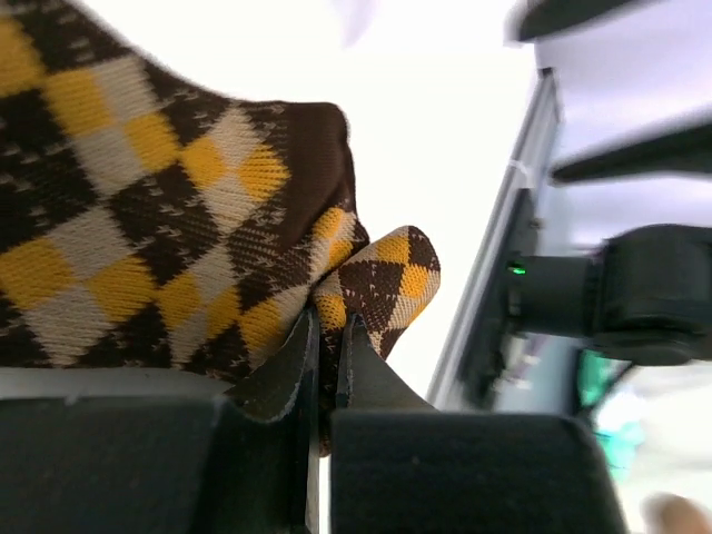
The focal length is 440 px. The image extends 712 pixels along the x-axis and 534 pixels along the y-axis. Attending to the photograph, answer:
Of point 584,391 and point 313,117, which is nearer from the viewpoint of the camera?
point 313,117

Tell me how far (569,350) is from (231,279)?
0.613 metres

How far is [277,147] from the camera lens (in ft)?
0.440

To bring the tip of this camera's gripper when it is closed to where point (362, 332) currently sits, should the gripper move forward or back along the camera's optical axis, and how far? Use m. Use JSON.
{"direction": "back", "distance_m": 0.026}

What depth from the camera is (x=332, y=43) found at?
0.575ft

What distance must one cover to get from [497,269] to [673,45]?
31.8 centimetres

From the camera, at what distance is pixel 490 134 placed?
1.094ft

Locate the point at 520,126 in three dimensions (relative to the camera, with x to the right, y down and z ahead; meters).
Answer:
(0.154, -0.134, 0.403)

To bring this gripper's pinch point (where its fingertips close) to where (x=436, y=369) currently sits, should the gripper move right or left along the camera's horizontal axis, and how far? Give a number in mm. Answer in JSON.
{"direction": "right", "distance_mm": 57}

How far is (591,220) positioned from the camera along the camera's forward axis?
0.623m

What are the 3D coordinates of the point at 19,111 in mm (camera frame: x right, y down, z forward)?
(-65, -31, 84)

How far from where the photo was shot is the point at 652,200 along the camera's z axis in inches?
22.04

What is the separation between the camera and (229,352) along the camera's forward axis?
0.124 m

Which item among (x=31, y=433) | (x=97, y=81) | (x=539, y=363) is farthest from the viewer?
(x=539, y=363)

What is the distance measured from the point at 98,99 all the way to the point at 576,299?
12.18 inches

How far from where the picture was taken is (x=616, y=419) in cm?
60.1

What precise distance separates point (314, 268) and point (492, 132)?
0.832 ft

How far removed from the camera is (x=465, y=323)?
0.301m

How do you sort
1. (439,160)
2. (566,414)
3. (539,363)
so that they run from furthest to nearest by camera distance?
(566,414)
(539,363)
(439,160)

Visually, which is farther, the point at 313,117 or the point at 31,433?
the point at 313,117

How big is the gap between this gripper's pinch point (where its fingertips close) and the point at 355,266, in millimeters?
20

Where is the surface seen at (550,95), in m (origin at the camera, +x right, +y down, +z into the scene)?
(0.222, -0.198, 0.489)

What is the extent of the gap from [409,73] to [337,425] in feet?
0.751

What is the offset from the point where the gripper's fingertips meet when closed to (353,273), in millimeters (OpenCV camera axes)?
(6, -17, 0)

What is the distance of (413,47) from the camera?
0.229 metres

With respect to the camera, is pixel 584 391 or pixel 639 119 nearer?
pixel 639 119

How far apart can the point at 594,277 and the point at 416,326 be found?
15.3cm
